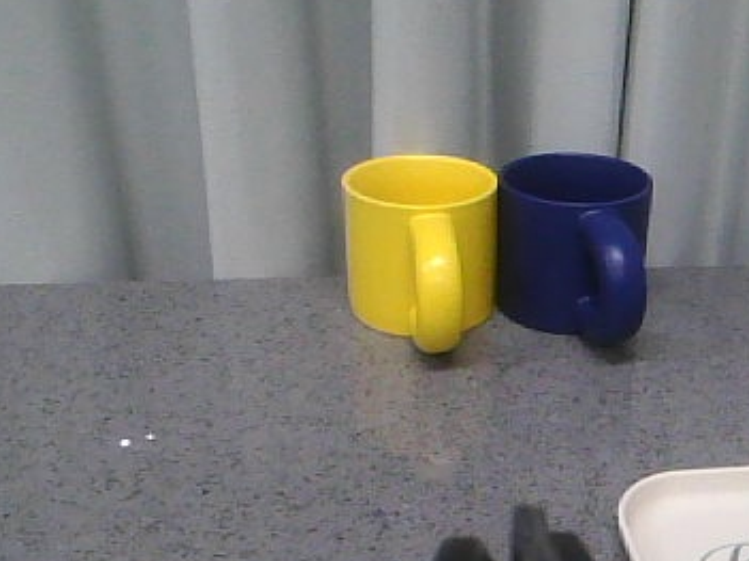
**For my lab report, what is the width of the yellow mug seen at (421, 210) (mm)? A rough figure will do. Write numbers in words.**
Eighty-four millimetres.

